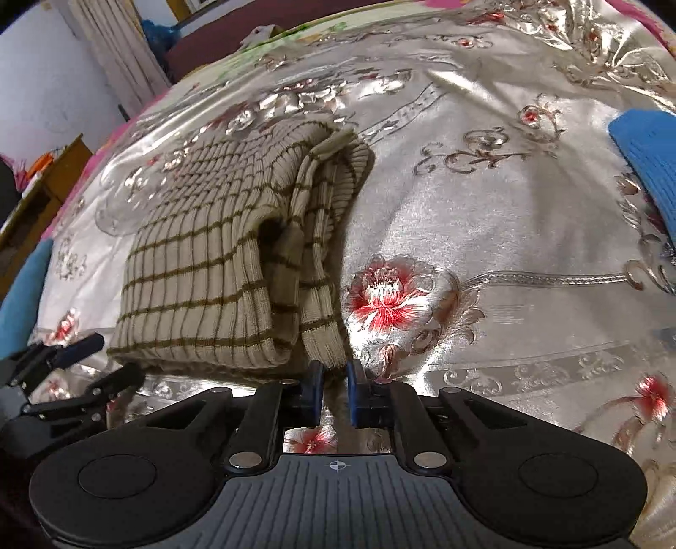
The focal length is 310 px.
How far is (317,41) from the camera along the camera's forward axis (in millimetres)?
636

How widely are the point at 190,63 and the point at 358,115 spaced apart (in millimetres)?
2276

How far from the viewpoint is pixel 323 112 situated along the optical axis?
34.0 centimetres

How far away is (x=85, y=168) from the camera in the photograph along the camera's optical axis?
845 millimetres

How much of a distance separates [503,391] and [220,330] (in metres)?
0.145

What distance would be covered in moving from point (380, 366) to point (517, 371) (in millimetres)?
67

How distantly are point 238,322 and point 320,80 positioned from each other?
16.82 inches

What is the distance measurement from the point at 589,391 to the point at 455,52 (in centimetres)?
47.2

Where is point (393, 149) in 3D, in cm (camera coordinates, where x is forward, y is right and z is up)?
(24.6, 4.6, 12.1)

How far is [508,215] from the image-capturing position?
0.554ft

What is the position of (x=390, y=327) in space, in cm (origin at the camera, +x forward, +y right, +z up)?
(16.4, 2.7, -1.9)

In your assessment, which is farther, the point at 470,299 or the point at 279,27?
the point at 279,27

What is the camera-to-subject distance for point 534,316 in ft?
0.448

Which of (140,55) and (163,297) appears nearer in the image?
(163,297)

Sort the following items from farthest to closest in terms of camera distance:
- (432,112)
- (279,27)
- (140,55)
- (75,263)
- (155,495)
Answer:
(140,55), (279,27), (75,263), (432,112), (155,495)

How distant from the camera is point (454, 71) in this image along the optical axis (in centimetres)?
28.4

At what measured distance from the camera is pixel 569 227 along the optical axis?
0.158 meters

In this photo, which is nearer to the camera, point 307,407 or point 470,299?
point 307,407

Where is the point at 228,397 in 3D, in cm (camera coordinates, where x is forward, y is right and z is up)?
(8.3, -3.1, -3.0)

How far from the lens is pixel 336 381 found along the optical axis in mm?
158

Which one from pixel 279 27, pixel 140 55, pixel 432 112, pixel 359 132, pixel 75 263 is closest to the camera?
pixel 432 112

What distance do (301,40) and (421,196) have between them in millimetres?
870

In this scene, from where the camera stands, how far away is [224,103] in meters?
0.538
